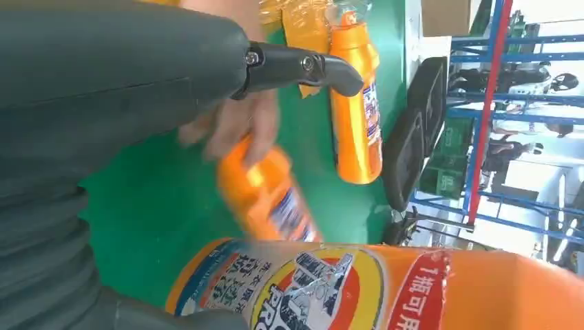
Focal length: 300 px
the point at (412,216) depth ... 877 millimeters.
